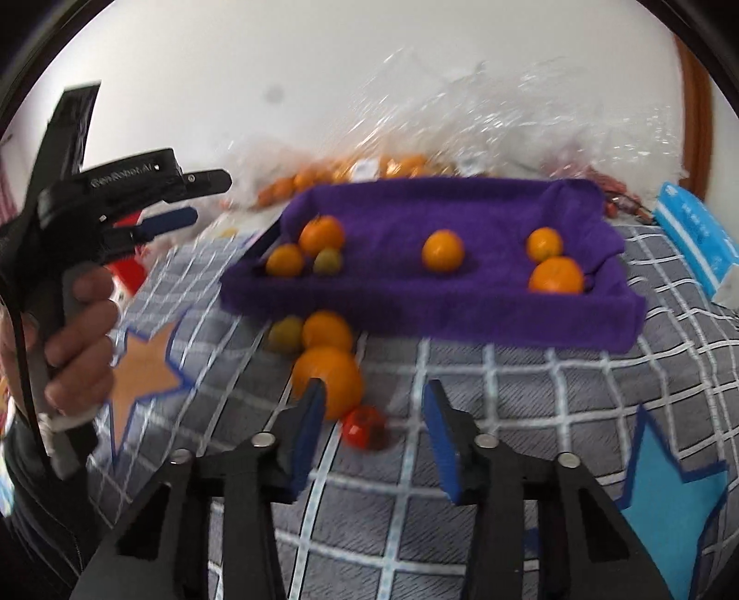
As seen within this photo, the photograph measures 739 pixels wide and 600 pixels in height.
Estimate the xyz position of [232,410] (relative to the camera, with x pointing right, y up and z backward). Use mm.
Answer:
(-96, -64, -167)

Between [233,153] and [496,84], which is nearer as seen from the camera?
[496,84]

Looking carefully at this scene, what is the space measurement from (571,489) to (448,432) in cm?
4.3

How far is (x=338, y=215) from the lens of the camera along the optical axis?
33.9cm

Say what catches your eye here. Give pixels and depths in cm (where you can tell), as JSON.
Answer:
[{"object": "small greenish fruit", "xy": [328, 261], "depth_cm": 24.0}, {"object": "blue packet", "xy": [698, 245]}, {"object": "small red fruit", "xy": [365, 427], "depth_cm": 13.5}]

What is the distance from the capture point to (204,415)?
0.17 metres

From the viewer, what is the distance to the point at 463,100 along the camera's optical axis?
1.029 ft

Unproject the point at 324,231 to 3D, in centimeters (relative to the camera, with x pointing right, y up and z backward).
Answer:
(-4.6, 7.8, -25.3)

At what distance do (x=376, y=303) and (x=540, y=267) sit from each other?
117 millimetres

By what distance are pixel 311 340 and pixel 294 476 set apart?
11.3cm

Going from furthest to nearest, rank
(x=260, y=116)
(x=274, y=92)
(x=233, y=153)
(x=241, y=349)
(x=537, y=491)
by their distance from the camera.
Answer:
(x=260, y=116), (x=274, y=92), (x=233, y=153), (x=241, y=349), (x=537, y=491)

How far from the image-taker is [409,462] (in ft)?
0.43

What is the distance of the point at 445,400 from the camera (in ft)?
0.32

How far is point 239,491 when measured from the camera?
0.177ft

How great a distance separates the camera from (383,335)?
196 mm

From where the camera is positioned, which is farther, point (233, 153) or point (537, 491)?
point (233, 153)

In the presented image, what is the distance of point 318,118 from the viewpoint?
1.428 feet

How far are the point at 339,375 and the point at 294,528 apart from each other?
0.09m
